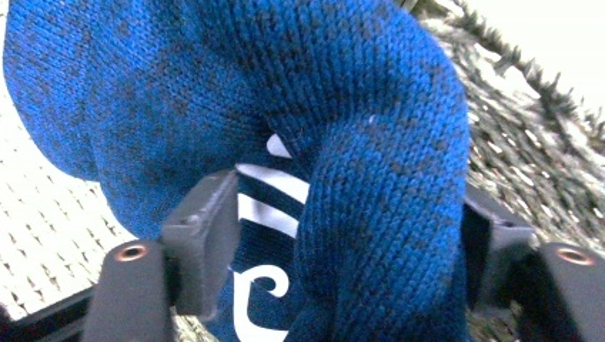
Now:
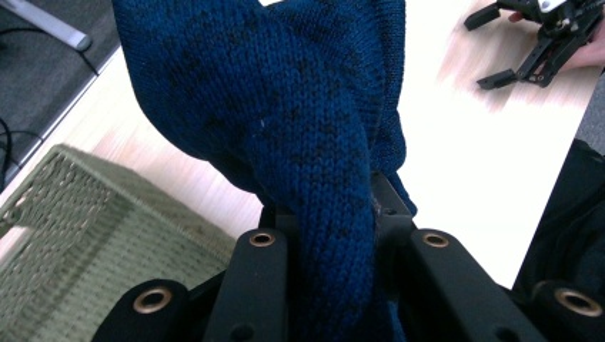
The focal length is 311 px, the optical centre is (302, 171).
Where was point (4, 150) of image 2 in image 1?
out of view
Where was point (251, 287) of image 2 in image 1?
on the gripper
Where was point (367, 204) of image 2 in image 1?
on the gripper
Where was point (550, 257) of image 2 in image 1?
out of view
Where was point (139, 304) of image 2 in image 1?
on the gripper
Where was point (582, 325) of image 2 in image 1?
on the gripper
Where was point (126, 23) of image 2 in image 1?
moved
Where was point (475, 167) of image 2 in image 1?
out of view
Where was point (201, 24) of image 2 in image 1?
moved
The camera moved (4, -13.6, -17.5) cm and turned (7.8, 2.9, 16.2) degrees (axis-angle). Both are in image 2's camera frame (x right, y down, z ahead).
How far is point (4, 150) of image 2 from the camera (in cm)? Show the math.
Match in image 1: out of view, so can't triangulate
Estimated depth ≈ 116.2 cm
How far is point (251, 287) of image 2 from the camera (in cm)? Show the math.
Match in image 1: it moves with the camera, so can't triangulate
Estimated depth ≈ 5.8 cm
